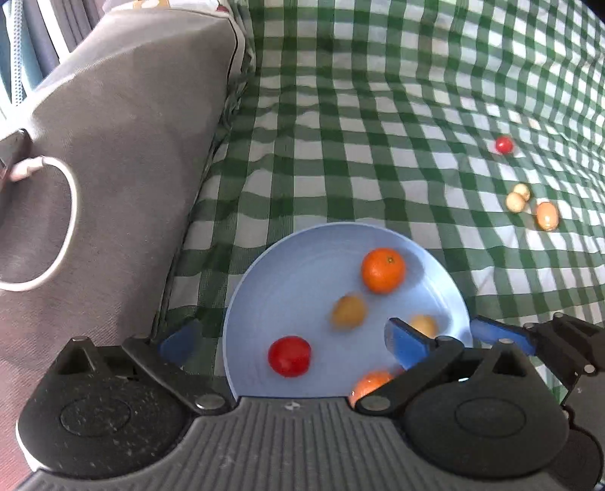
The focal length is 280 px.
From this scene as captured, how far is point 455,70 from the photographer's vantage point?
37.9 cm

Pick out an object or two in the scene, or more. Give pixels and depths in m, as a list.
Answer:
- red tomato [289,356]: 0.184 m

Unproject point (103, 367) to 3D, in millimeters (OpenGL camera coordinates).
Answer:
(-58, -35, -66)

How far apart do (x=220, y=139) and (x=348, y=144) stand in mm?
156

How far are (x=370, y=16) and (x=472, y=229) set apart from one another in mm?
379

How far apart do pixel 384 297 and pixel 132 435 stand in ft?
0.704

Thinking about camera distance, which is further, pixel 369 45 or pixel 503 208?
pixel 369 45

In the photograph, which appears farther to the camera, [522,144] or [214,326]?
[522,144]

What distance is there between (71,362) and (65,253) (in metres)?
0.049

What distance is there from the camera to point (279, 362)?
184 mm

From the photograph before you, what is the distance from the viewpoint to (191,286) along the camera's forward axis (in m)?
0.224

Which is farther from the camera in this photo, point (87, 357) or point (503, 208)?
point (503, 208)

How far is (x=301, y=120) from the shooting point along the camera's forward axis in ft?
1.117

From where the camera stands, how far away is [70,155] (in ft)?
0.387

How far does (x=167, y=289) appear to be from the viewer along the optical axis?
0.221 meters

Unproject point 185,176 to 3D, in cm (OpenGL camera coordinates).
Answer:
(-9.8, 6.7, -23.2)

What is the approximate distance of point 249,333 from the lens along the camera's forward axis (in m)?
0.198

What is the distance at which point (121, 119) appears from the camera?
15.2 centimetres
